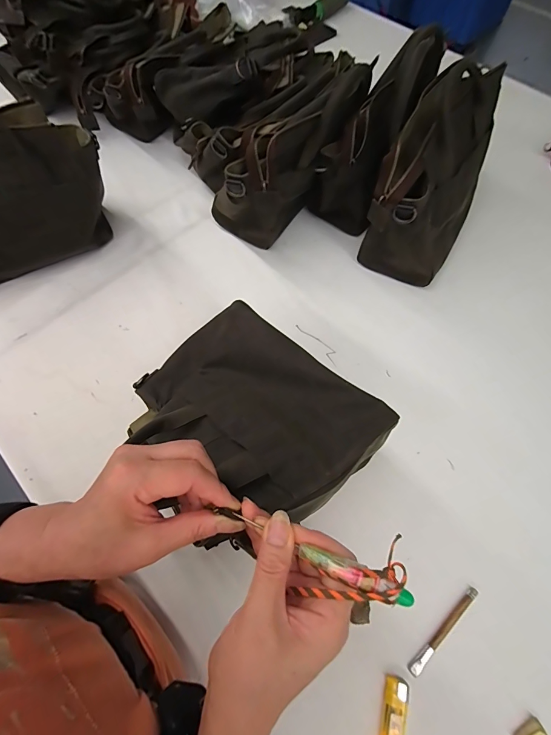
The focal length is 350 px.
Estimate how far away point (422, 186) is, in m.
0.454
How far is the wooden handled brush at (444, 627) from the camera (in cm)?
37.6
